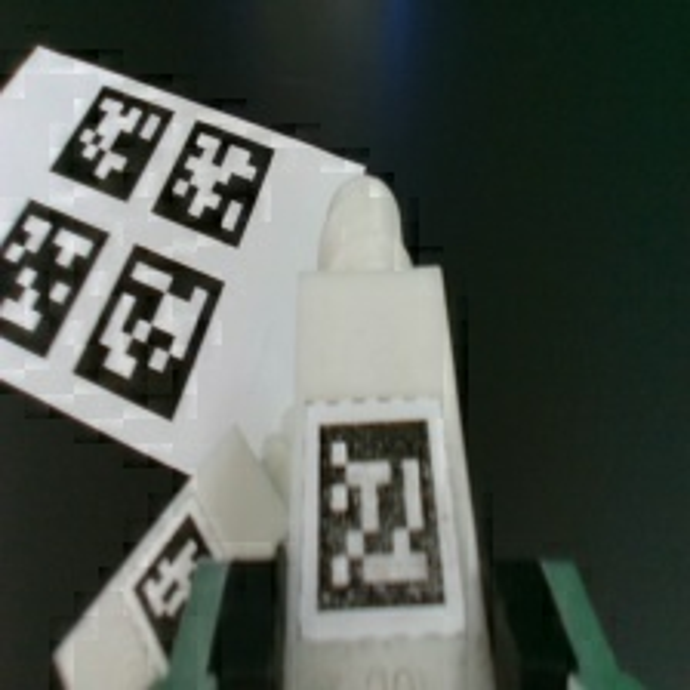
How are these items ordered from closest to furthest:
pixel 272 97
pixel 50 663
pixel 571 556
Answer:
pixel 50 663
pixel 571 556
pixel 272 97

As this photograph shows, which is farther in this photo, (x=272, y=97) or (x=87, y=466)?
(x=272, y=97)

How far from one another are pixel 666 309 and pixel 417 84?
15.4 cm

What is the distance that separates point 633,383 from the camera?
0.22 meters

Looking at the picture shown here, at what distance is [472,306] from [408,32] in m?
0.14

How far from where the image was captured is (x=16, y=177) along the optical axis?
0.839 feet

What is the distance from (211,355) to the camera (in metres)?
0.22

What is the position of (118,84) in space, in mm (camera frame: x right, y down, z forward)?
(-137, -85, 290)

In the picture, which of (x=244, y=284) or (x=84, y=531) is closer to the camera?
(x=84, y=531)

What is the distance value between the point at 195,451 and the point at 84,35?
203mm

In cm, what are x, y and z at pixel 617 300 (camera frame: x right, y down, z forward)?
(13.1, -1.1, 24.0)

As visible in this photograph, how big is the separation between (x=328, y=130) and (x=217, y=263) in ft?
0.27

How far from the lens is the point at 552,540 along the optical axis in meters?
0.19

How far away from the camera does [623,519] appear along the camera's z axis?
195 mm

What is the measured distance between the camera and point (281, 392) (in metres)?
0.21

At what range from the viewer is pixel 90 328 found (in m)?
0.22

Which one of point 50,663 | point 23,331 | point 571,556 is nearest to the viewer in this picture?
point 50,663

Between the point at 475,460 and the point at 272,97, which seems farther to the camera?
the point at 272,97

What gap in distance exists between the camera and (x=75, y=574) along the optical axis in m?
0.18

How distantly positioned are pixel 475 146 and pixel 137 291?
18.8 centimetres

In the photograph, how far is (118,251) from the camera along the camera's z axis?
0.24m

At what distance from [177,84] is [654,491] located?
27.4 cm

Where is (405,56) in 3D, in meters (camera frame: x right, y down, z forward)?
(0.036, -0.103, 0.315)
